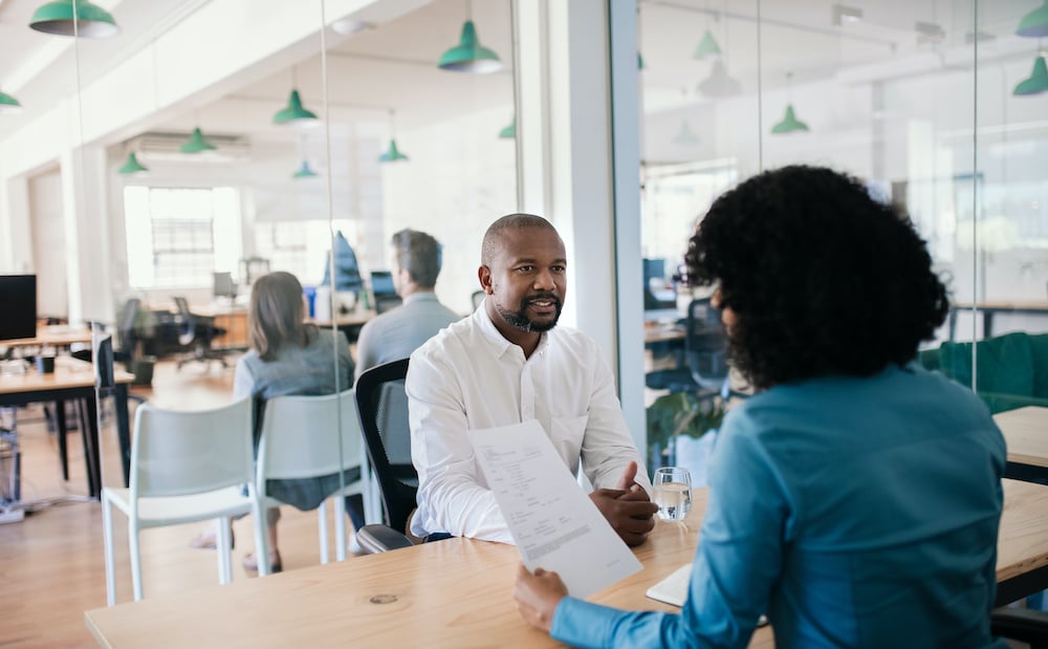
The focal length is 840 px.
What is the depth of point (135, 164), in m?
3.05
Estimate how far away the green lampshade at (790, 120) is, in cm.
425.0
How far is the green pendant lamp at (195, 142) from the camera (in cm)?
312.9
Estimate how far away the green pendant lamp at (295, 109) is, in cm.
323.0
